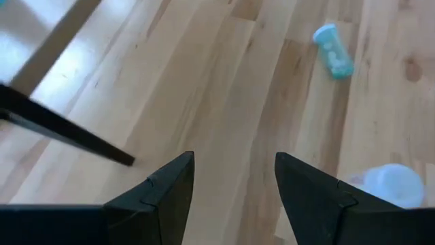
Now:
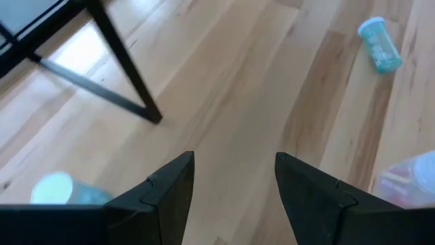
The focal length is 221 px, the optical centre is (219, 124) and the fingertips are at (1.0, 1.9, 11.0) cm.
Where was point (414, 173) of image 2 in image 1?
[366, 185]
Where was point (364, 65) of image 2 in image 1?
[322, 72]
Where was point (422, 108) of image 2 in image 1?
[377, 110]
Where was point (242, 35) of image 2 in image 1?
[203, 56]
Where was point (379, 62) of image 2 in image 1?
[334, 69]
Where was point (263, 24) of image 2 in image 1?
[222, 41]
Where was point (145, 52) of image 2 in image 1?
[109, 92]
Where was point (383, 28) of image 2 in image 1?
[335, 36]
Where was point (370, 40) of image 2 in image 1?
[325, 47]
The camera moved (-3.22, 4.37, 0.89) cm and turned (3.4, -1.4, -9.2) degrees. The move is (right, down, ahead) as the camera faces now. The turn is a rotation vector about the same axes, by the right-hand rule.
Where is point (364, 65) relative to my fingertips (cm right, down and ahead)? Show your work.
In image 1: (322, 72)
Lens distortion: small
Without the rotation = (322, 72) rotated by (-3.4, 1.4, 9.2) degrees = (334, 103)
Shift in y = 103 - 65 = 38 px
Pixels from centre = 103 - 124 = -21 px
Depth = (focal length · move down - pixels from centre · move ahead) / shift = (221 · 4.37 - (-21) · 0.89) / 38 = (965.77 - (-18.69)) / 38 = 984.46 / 38 = 25.9 cm
Right of the camera ≈ 17.3 cm
Down from the camera ≈ -7.0 cm
Offset = (right, down, depth) - fingertips = (17.3, -7.0, 25.9) - (1.0, 1.9, 11.0) = (16.3, -8.9, 14.9) cm
Between the fingers? no
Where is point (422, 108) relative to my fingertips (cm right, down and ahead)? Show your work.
In image 1: (377, 110)
Lens distortion: small
Without the rotation = (377, 110) rotated by (-3.4, 1.4, 9.2) degrees = (385, 149)
Shift in y = 149 - 108 = 41 px
Pixels from centre = 149 - 124 = 25 px
Depth = (focal length · move down - pixels from centre · move ahead) / shift = (221 · 4.37 - 25 · 0.89) / 41 = (965.77 - 22.25) / 41 = 943.52 / 41 = 23.0 cm
Right of the camera ≈ 21.5 cm
Down from the camera ≈ -1.7 cm
Offset = (right, down, depth) - fingertips = (21.5, -1.7, 23.0) - (1.0, 1.9, 11.0) = (20.5, -3.6, 12.0) cm
Between the fingers? no
